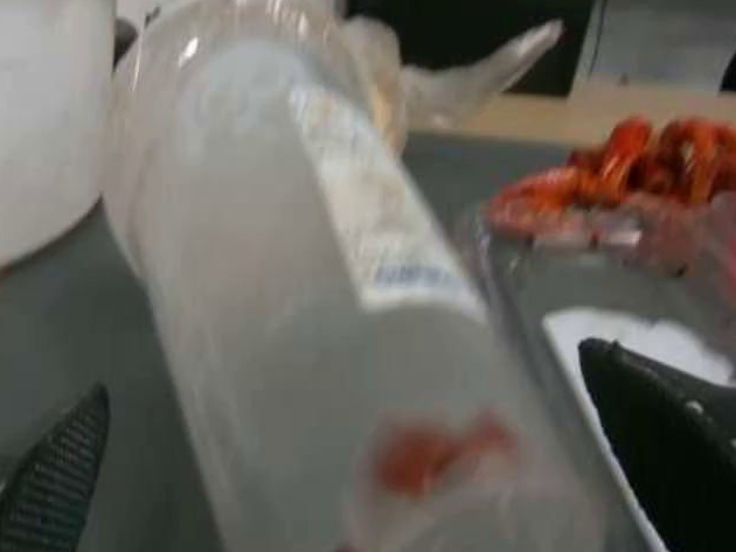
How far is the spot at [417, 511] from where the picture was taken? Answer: Roughly 7.3 centimetres.
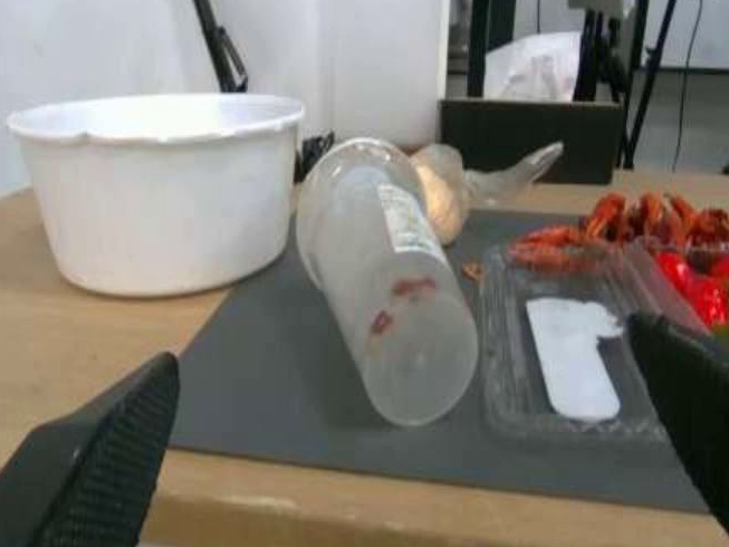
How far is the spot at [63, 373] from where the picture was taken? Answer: Roughly 31.1 centimetres.
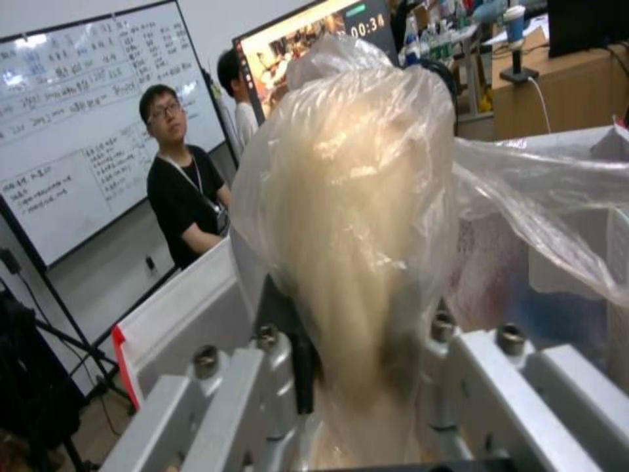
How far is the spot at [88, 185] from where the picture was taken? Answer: Roughly 193.8 centimetres.
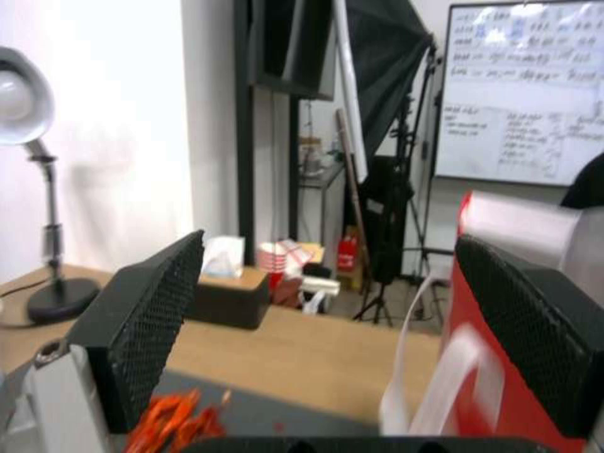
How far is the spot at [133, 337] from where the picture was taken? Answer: Roughly 7.5 centimetres.
